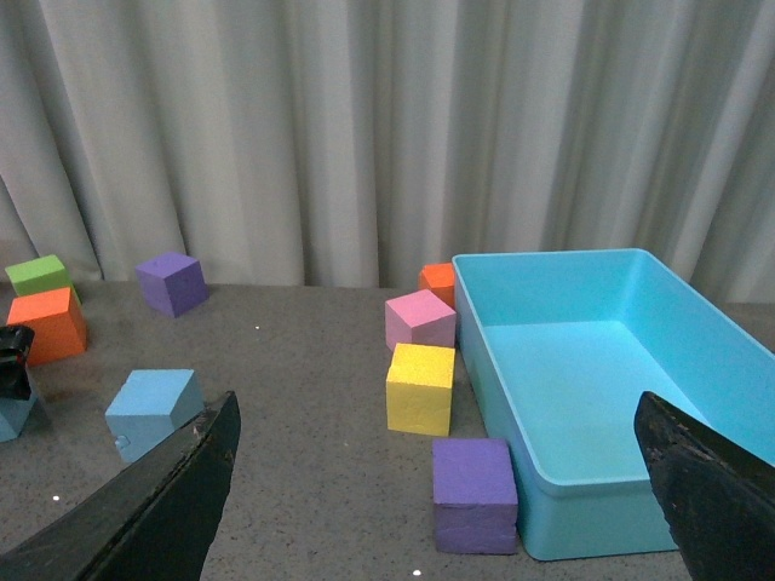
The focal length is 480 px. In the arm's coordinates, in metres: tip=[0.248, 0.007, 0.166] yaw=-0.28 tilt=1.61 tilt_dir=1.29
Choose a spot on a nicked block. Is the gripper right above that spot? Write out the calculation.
Nicked block: at (475, 489)
Where the gripper would land: below the image
Gap right in the image ≈ 0.047 m
Gap up in the image ≈ 0.156 m
Image right, in the arm's axes = (cos(yaw), sin(yaw)) = (cos(-0.28), sin(-0.28)) = (0.961, -0.276)
Image up, in the arm's axes = (-sin(yaw), cos(yaw)) = (0.276, 0.961)
Move = gap right · image right + gap up · image up = 0.047 · (0.961, -0.276) + 0.156 · (0.276, 0.961) = (0.088, 0.137) m
Target = tip + move = (0.248, 0.007) + (0.088, 0.137) = (0.336, 0.144) m
Length of the move = √(0.088² + 0.137²) = 0.163 m
Lined up (within 0.02 m)? 0.163 ≥ 0.02, so no
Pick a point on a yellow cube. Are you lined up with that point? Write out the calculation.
Yellow cube: at (420, 374)
Where the gripper would land: below the image
Gap right in the image ≈ 0.016 m
Gap up in the image ≈ 0.274 m
Image right, in the arm's axes = (cos(yaw), sin(yaw)) = (cos(-0.28), sin(-0.28)) = (0.961, -0.276)
Image up, in the arm's axes = (-sin(yaw), cos(yaw)) = (0.276, 0.961)
Move = gap right · image right + gap up · image up = 0.016 · (0.961, -0.276) + 0.274 · (0.276, 0.961) = (0.091, 0.259) m
Target = tip + move = (0.248, 0.007) + (0.091, 0.259) = (0.339, 0.266) m
Length of the move = √(0.091² + 0.259²) = 0.275 m
Lined up (within 0.02 m)? 0.275 ≥ 0.02, so no
